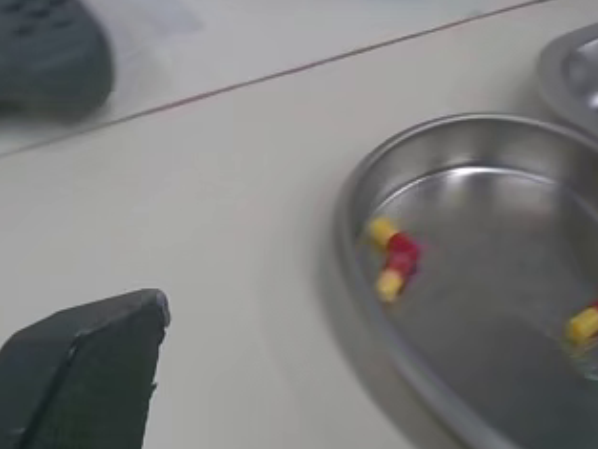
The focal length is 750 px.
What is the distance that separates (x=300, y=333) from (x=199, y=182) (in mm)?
85

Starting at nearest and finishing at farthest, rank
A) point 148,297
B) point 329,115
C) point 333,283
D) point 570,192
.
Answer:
point 148,297 → point 333,283 → point 570,192 → point 329,115

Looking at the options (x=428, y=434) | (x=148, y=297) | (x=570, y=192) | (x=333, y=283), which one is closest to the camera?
(x=148, y=297)

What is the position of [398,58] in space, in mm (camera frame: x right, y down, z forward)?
(47, -77, 350)

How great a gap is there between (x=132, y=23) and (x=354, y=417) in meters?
0.24

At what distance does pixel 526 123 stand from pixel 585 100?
5.4cm

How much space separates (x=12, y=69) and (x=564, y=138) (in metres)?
0.21

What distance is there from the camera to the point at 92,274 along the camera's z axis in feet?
0.82

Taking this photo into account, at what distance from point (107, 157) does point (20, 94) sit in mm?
40

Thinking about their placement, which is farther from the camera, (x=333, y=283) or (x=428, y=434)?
(x=333, y=283)

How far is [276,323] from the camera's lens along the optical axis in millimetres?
230

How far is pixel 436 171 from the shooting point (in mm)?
278

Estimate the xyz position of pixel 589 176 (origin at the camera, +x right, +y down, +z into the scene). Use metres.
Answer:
(0.106, -0.017, 0.267)

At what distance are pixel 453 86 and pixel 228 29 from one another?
0.12 m

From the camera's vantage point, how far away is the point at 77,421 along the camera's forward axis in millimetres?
73

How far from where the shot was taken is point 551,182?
276mm

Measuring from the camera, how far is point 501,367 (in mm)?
219

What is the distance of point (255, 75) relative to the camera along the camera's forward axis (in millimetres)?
342

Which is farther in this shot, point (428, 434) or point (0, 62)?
point (0, 62)

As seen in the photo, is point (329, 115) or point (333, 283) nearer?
point (333, 283)

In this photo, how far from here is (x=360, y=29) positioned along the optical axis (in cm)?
37.2

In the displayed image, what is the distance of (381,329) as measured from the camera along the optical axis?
8.03 inches

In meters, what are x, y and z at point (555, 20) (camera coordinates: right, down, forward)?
(0.131, -0.104, 0.376)
